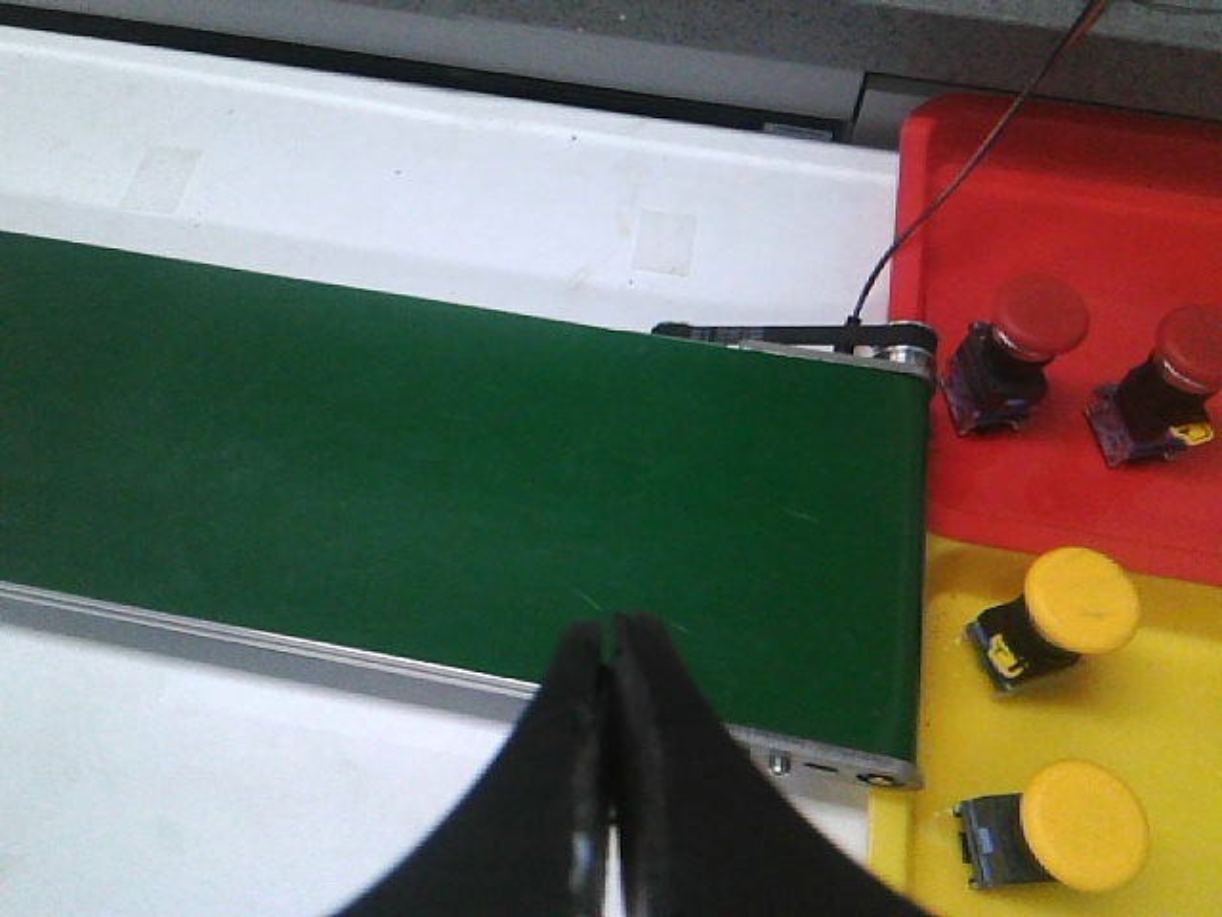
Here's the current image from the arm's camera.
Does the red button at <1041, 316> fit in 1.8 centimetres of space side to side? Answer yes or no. no
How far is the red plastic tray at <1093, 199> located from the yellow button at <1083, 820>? About 34.4 centimetres, straight-line.
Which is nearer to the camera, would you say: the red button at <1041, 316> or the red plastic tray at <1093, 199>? I'd say the red button.
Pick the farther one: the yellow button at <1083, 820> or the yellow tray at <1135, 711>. The yellow tray is the farther one.
